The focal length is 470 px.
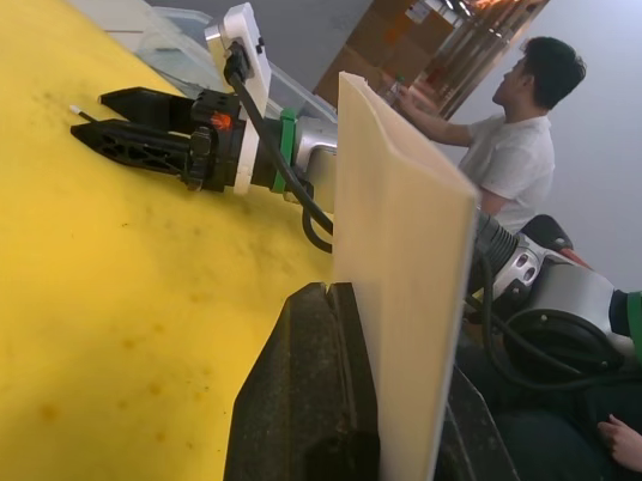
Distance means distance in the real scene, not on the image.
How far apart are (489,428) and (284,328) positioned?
0.104 feet

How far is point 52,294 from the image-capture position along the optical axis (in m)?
0.193

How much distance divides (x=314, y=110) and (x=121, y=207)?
1.149ft

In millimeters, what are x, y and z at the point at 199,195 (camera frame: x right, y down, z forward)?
(-84, -30, 320)

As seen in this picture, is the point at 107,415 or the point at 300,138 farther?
the point at 300,138

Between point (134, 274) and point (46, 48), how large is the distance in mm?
224

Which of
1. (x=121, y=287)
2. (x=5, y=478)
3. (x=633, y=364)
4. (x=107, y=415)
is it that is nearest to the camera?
(x=5, y=478)

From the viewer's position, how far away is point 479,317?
312 mm

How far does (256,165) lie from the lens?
1.009 ft

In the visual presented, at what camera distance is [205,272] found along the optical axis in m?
0.266

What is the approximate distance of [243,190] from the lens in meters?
0.313

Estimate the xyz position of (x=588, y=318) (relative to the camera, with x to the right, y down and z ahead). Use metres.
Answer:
(0.170, 0.050, 0.304)

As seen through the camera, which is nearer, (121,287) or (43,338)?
(43,338)

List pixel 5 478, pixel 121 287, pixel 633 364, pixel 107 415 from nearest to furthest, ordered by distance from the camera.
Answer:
pixel 5 478 → pixel 107 415 → pixel 121 287 → pixel 633 364

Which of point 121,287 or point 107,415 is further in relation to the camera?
point 121,287

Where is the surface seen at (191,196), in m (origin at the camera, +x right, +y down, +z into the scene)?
(-0.087, -0.029, 0.313)

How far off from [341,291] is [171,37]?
1.437 feet

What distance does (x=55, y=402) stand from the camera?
161 mm

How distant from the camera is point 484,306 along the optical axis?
0.306 m

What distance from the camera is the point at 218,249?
28.9 cm

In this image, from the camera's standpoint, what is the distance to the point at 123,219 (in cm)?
25.6

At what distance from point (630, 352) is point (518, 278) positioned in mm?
77

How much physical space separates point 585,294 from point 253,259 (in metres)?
0.219
